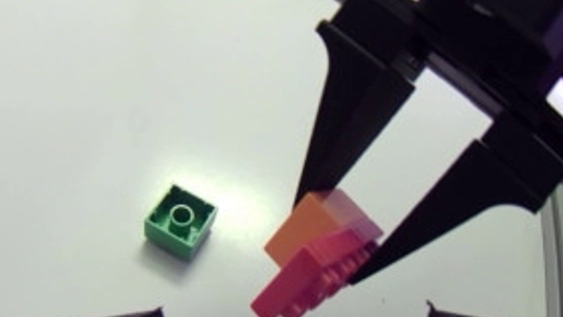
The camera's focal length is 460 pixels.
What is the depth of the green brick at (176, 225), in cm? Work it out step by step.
Actual span ≈ 3.6 cm
Edge pixels: (164, 247), (195, 195)
Span in the image = √((195 − 164)² + (247 − 195)²) = 61 px
Depth = focal length × actual span ÷ span in the image = 460 × 3.6 ÷ 61 = 27.1 cm
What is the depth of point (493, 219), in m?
0.357
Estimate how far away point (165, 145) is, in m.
0.301
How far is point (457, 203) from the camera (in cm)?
14.2
